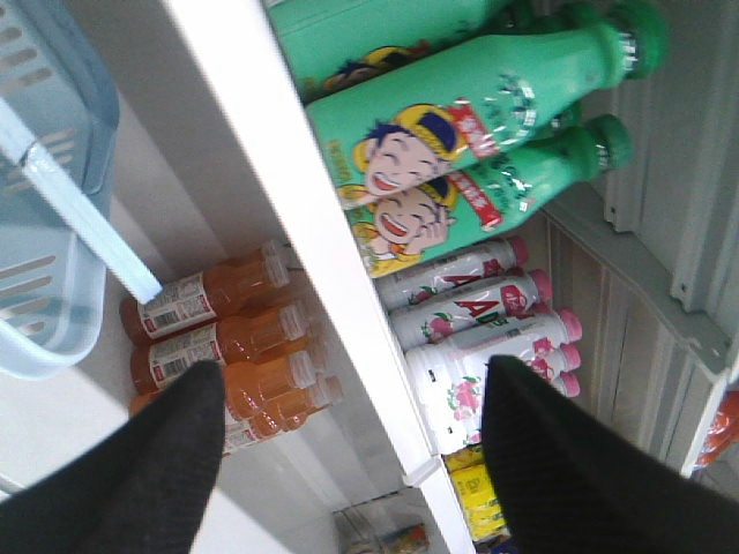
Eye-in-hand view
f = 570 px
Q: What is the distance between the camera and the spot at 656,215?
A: The depth is 49.2cm.
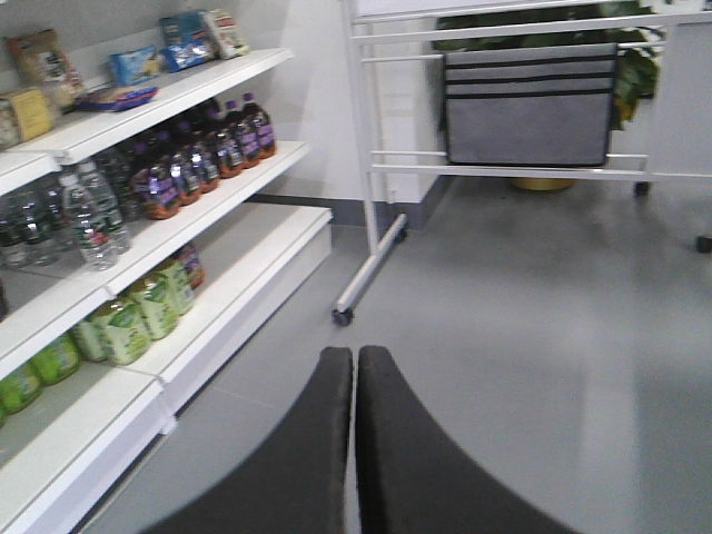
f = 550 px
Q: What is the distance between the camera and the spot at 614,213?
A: The depth is 202.9cm.
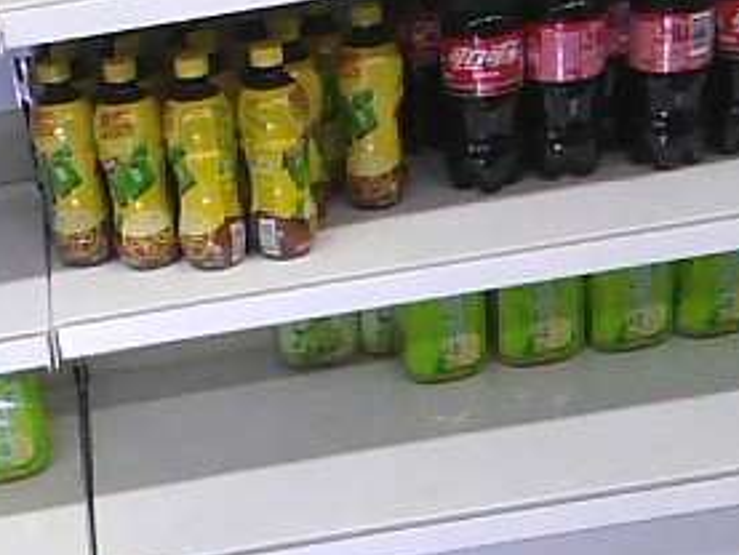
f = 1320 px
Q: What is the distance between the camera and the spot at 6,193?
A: The depth is 146.4cm.
